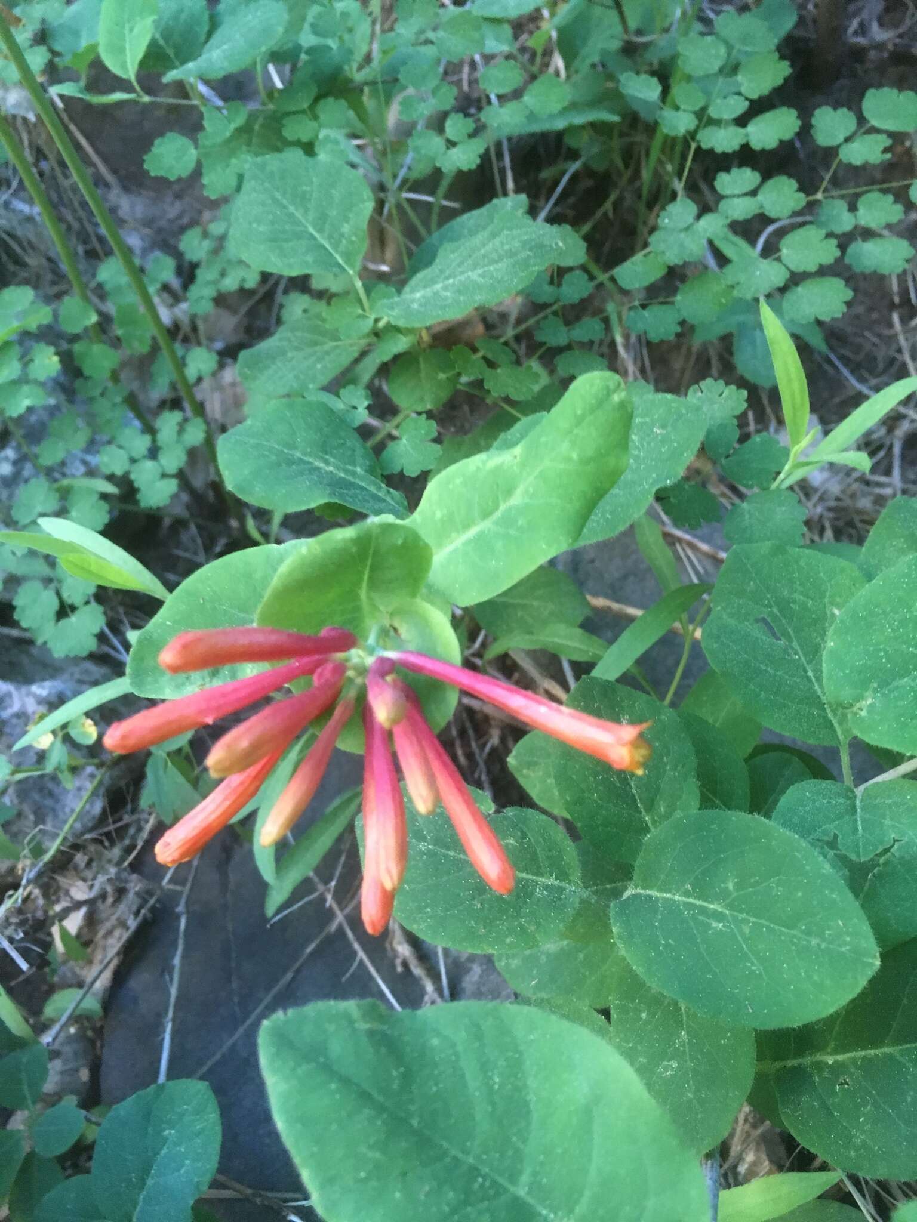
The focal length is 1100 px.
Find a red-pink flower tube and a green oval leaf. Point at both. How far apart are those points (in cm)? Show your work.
Red-pink flower tube: pixel (543, 714), depth ≈ 16.1 cm
Green oval leaf: pixel (744, 923), depth ≈ 17.2 cm
Offset across the image ≈ 4.7 cm
Depth offset = 17.2 - 16.1 = 1.1 cm
Straight-line distance = sqrt(offset across the image^2 + depth offset^2) = sqrt(4.7^2 + 1.1^2) = 4.8 cm
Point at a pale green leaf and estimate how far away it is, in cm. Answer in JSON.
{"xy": [526, 493], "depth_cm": 16.8}
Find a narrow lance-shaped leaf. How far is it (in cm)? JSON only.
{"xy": [787, 374], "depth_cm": 22.7}
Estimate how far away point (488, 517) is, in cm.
17.3
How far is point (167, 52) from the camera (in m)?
0.284
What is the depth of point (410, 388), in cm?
29.1
